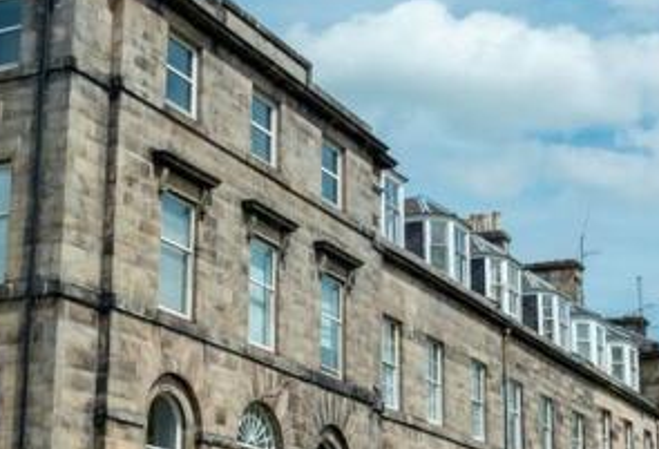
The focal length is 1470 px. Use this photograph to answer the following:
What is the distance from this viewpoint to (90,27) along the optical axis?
24632 millimetres

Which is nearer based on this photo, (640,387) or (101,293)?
(101,293)

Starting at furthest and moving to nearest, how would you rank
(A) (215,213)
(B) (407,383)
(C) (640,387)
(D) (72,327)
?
(C) (640,387) → (B) (407,383) → (A) (215,213) → (D) (72,327)

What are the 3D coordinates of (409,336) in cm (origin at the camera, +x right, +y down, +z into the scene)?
(201, 280, 3683)

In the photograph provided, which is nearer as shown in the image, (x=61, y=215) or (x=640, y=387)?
(x=61, y=215)

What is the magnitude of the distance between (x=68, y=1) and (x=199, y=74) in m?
3.81

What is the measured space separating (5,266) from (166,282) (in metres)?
3.22

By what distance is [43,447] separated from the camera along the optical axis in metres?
22.1

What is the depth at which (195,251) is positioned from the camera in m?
26.3

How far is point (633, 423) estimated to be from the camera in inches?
2106

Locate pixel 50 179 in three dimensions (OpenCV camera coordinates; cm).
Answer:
(-452, -73, 2360)

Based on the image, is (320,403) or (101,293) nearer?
(101,293)

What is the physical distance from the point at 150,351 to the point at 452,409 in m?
15.7

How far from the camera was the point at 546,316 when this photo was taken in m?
49.5

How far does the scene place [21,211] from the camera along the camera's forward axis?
2370cm

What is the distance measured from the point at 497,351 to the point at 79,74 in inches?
827

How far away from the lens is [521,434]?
4288 centimetres

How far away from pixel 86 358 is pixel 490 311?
20.0 m

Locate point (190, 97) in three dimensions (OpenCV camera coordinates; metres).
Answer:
(-2.58, -2.37, 27.35)

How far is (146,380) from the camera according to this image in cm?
2419

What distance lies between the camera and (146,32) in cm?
2590

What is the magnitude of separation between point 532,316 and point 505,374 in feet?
23.3

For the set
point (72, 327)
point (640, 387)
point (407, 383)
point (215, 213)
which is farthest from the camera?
point (640, 387)
